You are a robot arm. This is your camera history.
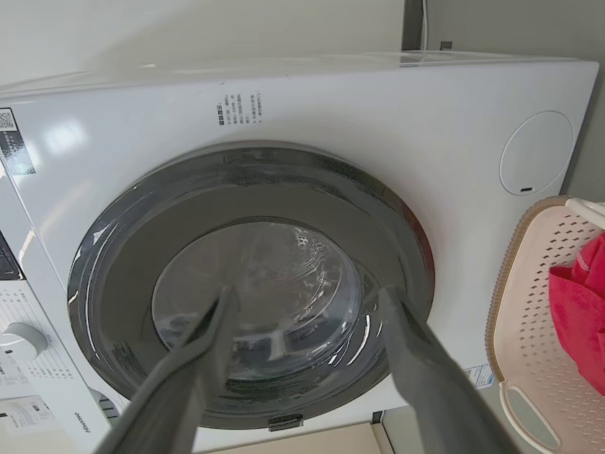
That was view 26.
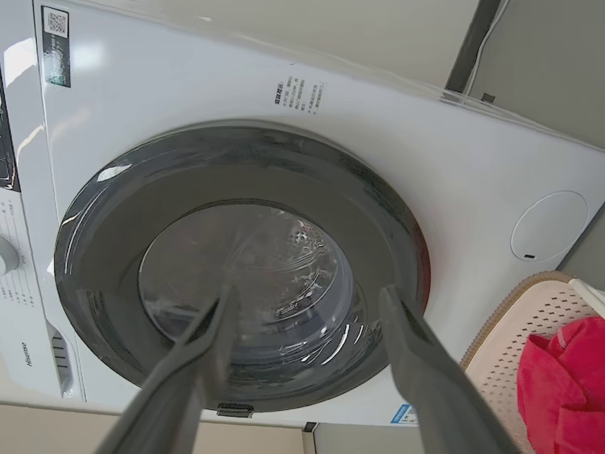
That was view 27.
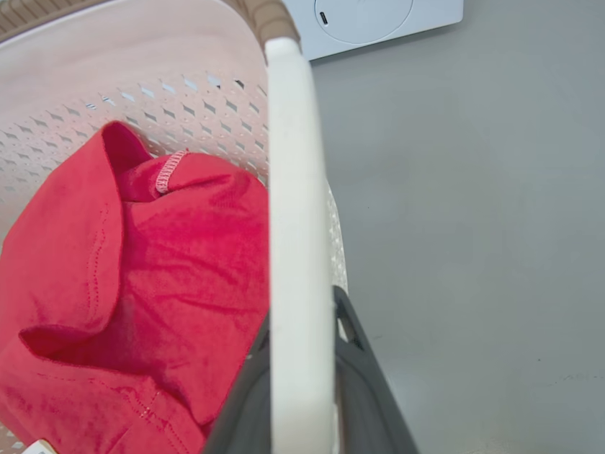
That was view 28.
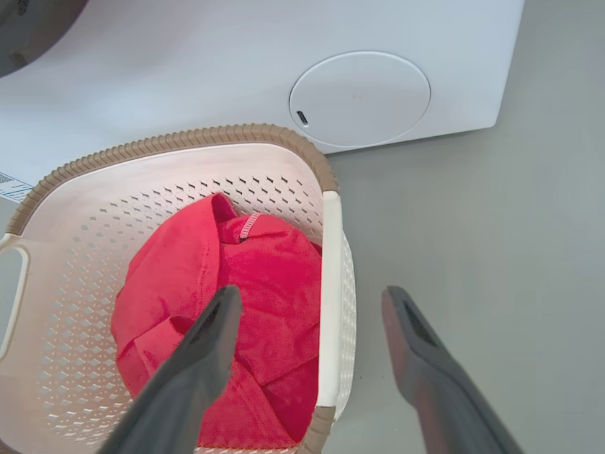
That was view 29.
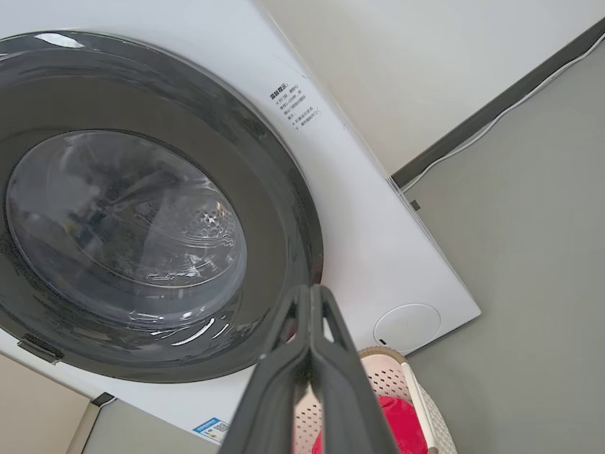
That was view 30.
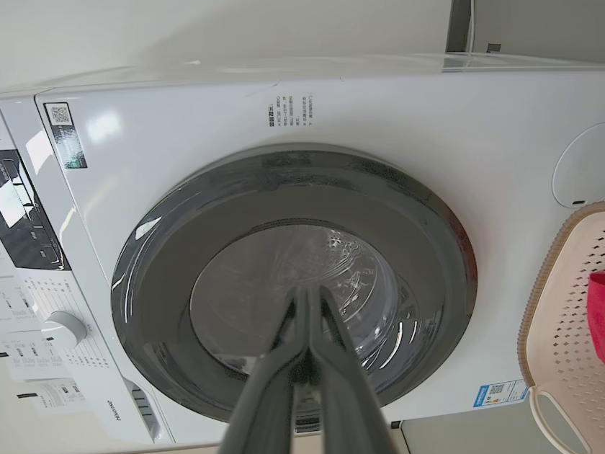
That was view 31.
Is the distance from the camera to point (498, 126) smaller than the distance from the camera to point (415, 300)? yes
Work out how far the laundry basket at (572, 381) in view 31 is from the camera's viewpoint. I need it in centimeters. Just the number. 47.4
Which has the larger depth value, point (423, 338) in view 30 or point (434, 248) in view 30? point (423, 338) in view 30
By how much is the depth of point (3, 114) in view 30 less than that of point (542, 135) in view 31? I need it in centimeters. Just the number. 7.7
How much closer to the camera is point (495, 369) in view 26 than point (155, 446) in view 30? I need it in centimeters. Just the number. 46.5
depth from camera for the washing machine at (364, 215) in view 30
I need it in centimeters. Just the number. 47.1
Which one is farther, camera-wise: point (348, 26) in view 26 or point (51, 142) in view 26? point (348, 26) in view 26
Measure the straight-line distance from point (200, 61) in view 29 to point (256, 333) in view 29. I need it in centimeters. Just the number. 20.6
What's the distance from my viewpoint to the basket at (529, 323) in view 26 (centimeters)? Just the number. 50.0
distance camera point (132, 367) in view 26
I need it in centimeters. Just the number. 49.8
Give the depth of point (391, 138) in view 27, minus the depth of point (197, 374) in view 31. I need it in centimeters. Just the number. -13.6
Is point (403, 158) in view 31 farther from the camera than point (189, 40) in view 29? yes
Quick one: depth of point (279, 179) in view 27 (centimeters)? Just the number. 38.0
